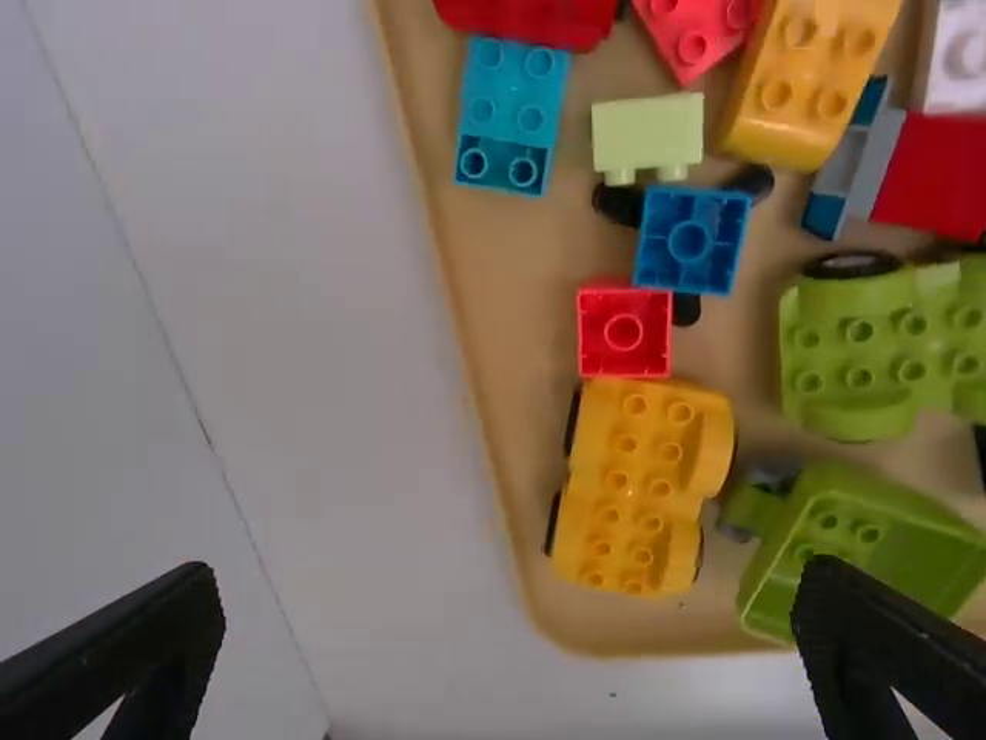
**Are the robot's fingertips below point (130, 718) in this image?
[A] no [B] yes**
[A] no

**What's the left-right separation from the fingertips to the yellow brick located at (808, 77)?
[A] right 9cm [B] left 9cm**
[A] right 9cm

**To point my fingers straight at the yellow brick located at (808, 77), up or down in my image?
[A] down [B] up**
[B] up

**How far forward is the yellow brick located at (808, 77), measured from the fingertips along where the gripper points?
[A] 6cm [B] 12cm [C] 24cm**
[B] 12cm

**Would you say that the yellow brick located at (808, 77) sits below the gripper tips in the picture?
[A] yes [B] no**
[B] no

